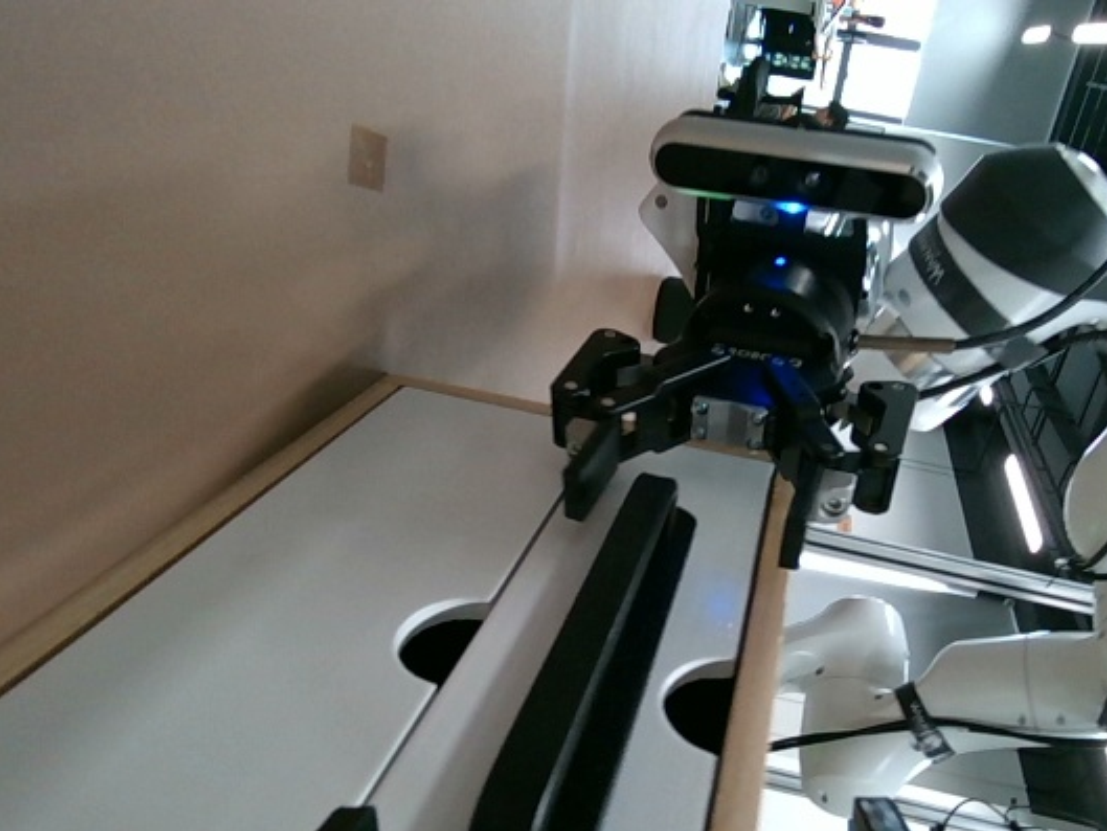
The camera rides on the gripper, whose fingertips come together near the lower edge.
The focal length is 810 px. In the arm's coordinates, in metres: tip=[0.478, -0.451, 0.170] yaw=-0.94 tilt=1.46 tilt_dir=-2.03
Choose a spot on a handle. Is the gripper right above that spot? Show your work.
Handle: pixel (572, 733)
Going straight down, the gripper lands at: (534, 797)
Gap right in the picture ~ 0.015 m
Gap up in the picture ~ -0.012 m, ignoring height (the point only appears above the landing spot because of the viewpoint)
Picture right, in the arm's axes = (cos(yaw), sin(yaw)) = (cos(-0.94), sin(-0.94)) = (0.590, -0.808)
Picture up, in the arm's axes = (-sin(yaw), cos(yaw)) = (0.808, 0.590)
Move = gap right * picture right + gap up * picture up = 0.015 * (0.590, -0.808) + (-0.012) * (0.808, 0.590) = (-0.001, -0.019) m
Goal = tip + move = (0.478, -0.451) + (-0.001, -0.019) = (0.477, -0.470) m
Distance to move = sqrt((-0.001)**2 + (-0.019)**2) = 0.019 m
Lined up (within 0.02 m)? 0.019 < 0.02, so yes
